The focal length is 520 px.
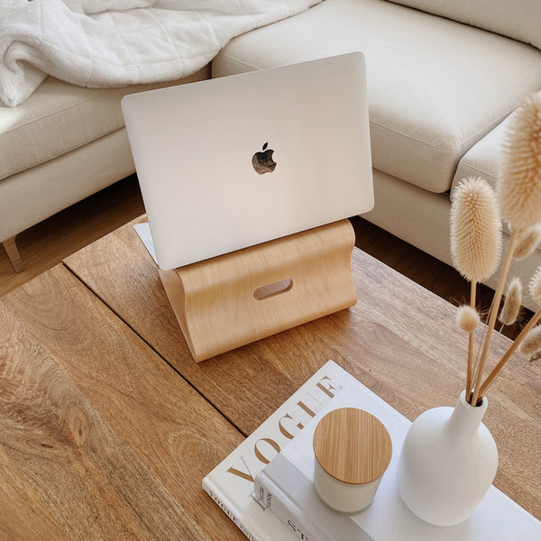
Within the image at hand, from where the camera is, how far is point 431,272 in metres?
1.45

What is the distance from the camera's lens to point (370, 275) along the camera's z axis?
34.0 inches

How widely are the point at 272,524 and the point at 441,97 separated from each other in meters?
1.02

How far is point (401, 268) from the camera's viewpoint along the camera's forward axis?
1458 mm

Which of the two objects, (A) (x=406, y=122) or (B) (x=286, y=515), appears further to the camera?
(A) (x=406, y=122)

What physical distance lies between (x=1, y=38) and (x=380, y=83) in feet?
2.97

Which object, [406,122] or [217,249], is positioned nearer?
[217,249]

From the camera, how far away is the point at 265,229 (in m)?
0.73

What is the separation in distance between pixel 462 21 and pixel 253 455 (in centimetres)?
141

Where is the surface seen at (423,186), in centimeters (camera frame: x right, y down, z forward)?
(36, -20, 122)

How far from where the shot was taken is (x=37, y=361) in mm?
732

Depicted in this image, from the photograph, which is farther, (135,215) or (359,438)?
(135,215)

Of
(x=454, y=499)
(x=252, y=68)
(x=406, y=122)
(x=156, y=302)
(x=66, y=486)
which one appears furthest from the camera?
(x=252, y=68)

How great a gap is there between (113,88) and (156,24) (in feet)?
0.77

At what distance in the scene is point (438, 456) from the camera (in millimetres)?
472

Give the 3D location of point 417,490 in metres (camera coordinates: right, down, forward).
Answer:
(0.14, 0.21, 0.50)

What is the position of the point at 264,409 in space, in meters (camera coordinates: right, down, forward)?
(-0.01, 0.18, 0.69)

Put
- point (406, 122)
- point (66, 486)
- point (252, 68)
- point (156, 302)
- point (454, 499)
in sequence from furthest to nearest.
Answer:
point (252, 68), point (406, 122), point (156, 302), point (66, 486), point (454, 499)

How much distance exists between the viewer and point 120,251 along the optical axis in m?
0.89

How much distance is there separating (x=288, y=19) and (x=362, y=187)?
105 centimetres

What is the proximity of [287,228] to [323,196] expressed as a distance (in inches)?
2.8

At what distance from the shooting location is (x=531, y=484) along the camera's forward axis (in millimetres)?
607

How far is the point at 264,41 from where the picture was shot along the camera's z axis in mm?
1467
